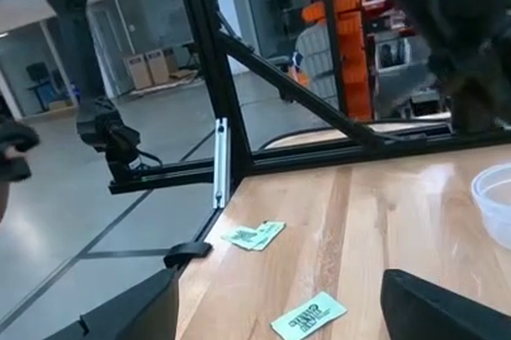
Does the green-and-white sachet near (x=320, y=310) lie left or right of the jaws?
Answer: Right
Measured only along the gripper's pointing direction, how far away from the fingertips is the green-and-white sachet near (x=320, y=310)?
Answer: Approximately 0.218 meters
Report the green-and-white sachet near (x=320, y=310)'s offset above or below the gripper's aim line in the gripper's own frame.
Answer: Down: 0.152 meters
